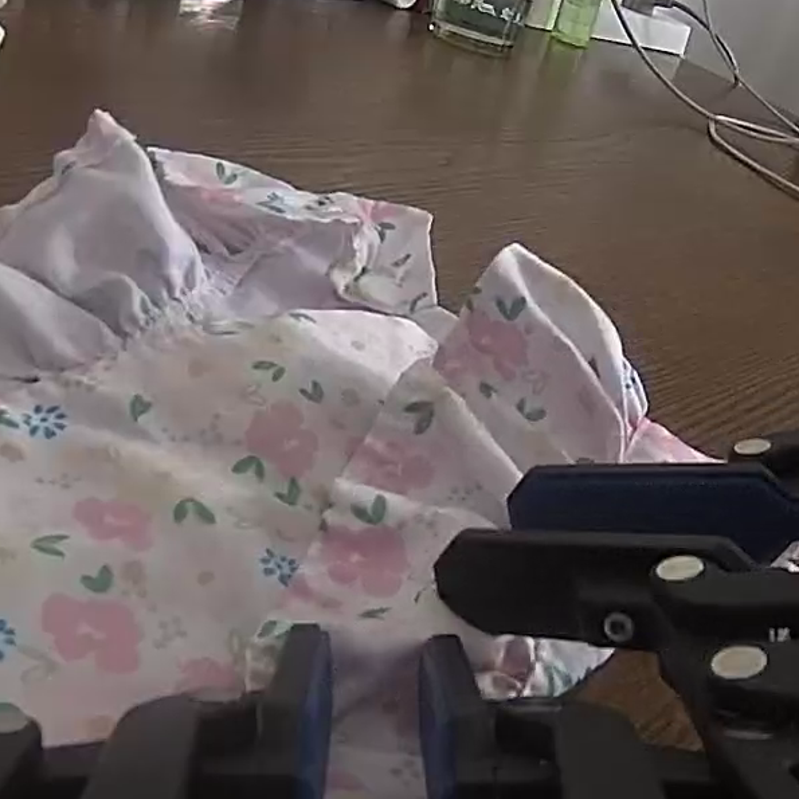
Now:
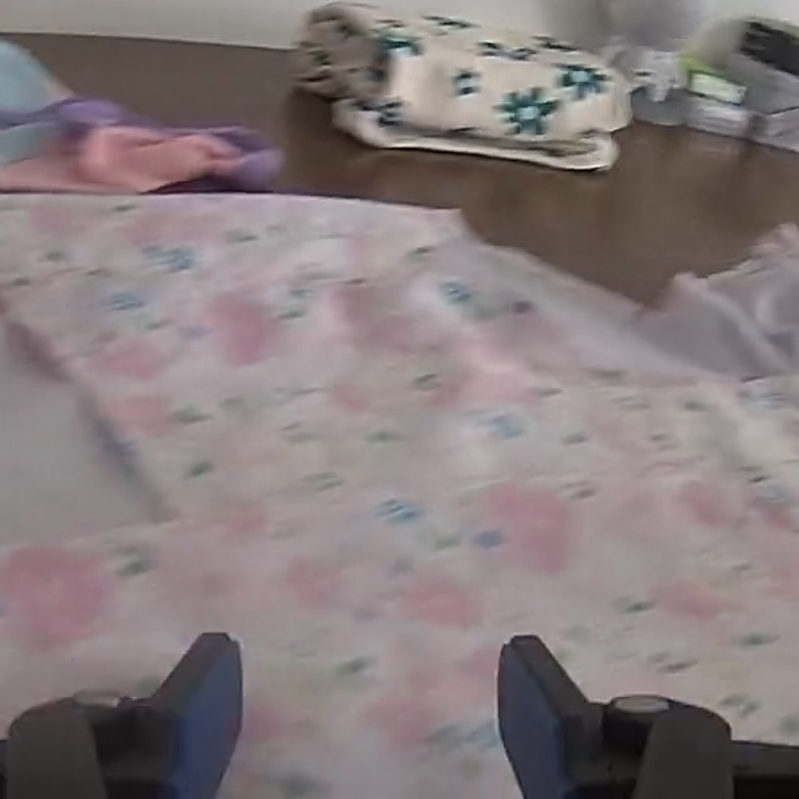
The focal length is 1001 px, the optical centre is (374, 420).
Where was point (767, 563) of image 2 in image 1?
out of view
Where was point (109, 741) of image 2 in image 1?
on the gripper
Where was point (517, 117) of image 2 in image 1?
out of view
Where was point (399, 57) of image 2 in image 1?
out of view
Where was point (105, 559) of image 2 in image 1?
out of view
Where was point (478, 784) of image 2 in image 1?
out of view
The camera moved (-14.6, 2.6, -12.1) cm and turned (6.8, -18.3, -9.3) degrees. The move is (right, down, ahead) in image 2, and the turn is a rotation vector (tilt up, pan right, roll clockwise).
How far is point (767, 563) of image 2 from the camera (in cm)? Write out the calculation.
Match in image 1: out of view, so can't triangulate
Estimated depth ≈ 25.0 cm
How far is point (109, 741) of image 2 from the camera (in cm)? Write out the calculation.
Match in image 1: it moves with the camera, so can't triangulate
Estimated depth ≈ 9.5 cm
